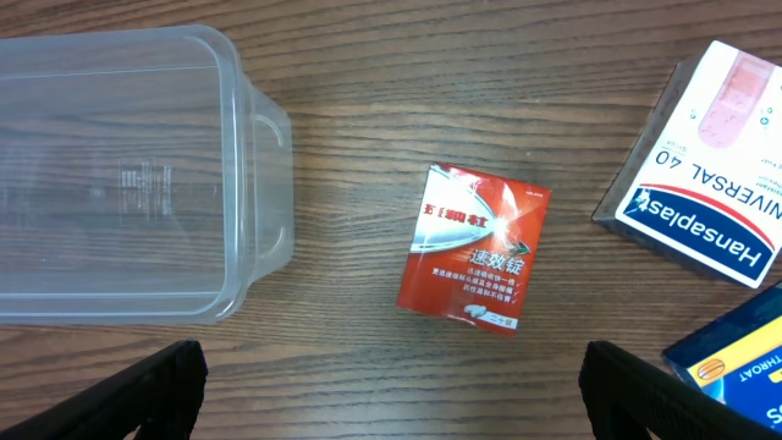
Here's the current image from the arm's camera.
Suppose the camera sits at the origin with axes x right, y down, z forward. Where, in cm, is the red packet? (4.9, 1.8, 22.6)
